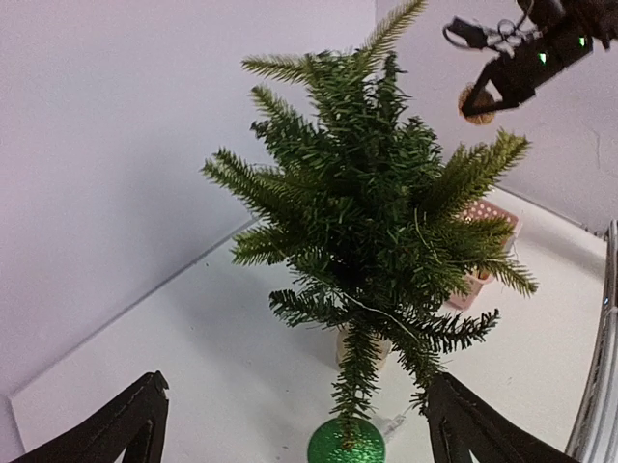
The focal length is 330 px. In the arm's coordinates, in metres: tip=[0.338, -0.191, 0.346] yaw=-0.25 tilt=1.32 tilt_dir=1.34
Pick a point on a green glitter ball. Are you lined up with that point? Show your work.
Green glitter ball: at (324, 449)
Where the gripper would land if lowered vertically: below the image
Offset right in the image ≈ 0.009 m
Offset up in the image ≈ 0.024 m
Image right, in the arm's axes = (cos(yaw), sin(yaw)) = (cos(-0.25), sin(-0.25)) = (0.969, -0.247)
Image up, in the arm's axes = (-sin(yaw), cos(yaw)) = (0.247, 0.969)
Move = offset right · image right + offset up · image up = 0.009 · (0.969, -0.247) + 0.024 · (0.247, 0.969) = (0.015, 0.021) m
Target = tip + move = (0.338, -0.191) + (0.015, 0.021) = (0.353, -0.170) m
Distance to move = √(0.015² + 0.021²) = 0.026 m
Lined up (within 0.02 m)? 0.026 ≥ 0.02, so no
